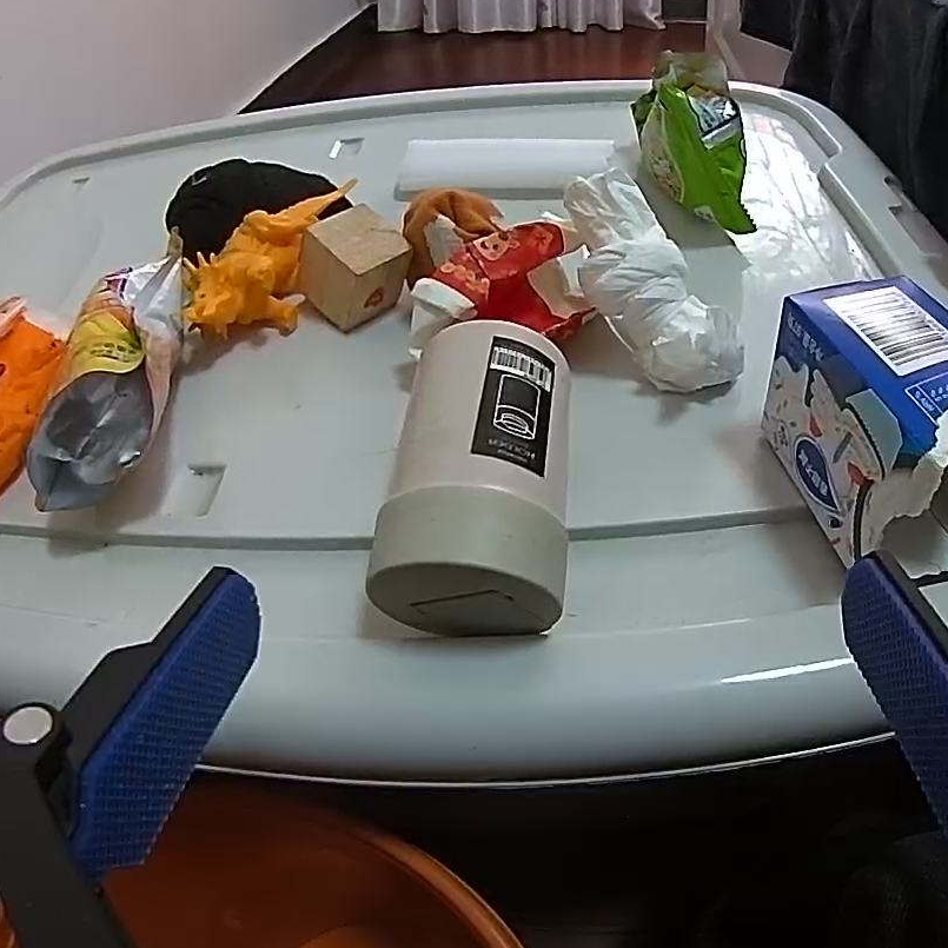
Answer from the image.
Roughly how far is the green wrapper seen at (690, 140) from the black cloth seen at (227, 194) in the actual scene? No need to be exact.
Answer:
22 centimeters
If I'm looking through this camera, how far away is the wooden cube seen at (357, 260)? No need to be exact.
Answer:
29 centimeters
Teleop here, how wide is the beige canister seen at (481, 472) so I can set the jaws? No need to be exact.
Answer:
5 centimeters
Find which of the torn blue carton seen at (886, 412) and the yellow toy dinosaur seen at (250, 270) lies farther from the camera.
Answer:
the yellow toy dinosaur
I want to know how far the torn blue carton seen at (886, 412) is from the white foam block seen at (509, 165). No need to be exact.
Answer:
27 centimeters
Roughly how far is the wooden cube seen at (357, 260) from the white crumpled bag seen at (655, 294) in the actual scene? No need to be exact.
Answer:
12 centimeters
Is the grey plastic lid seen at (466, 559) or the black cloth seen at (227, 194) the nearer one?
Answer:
the grey plastic lid
